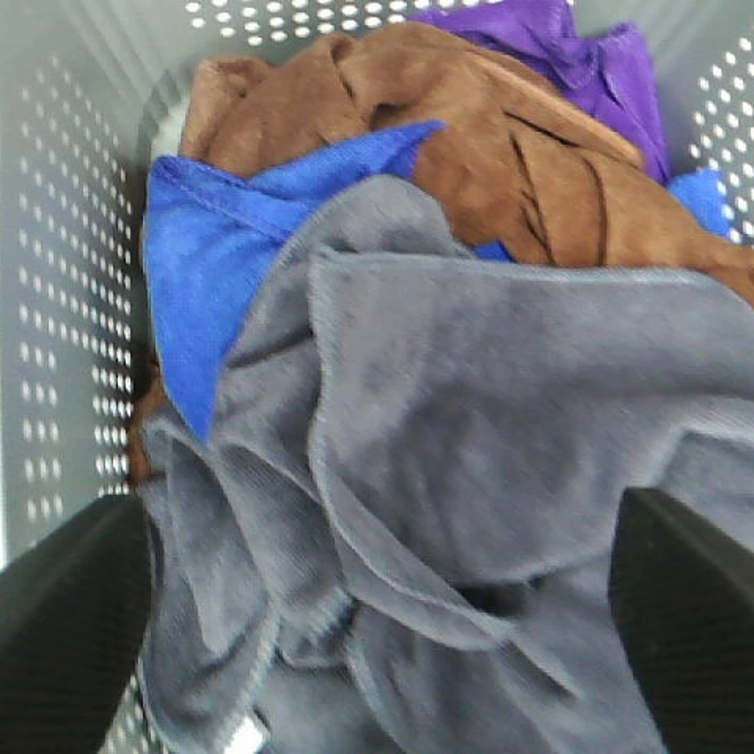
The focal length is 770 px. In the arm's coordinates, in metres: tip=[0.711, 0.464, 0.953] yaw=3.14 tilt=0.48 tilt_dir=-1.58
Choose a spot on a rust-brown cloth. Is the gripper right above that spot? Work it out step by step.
Rust-brown cloth: pixel (527, 173)
Going straight down, the gripper lands at: (368, 487)
Offset right in the image ~ 0.060 m
Offset up in the image ~ 0.119 m
Image right, in the arm's axes = (cos(yaw), sin(yaw)) = (cos(3.14), sin(3.14)) = (-1.000, 0.002)
Image up, in the arm's axes = (-sin(yaw), cos(yaw)) = (-0.002, -1.000)
Move = offset right * image right + offset up * image up = 0.060 * (-1.000, 0.002) + 0.119 * (-0.002, -1.000) = (-0.060, -0.119) m
New position = tip + move = (0.711, 0.464) + (-0.060, -0.119) = (0.651, 0.345) m
Length of the move = sqrt((-0.060)**2 + (-0.119)**2) = 0.133 m
Lined up (within 0.02 m)? 0.133 >= 0.02, so no
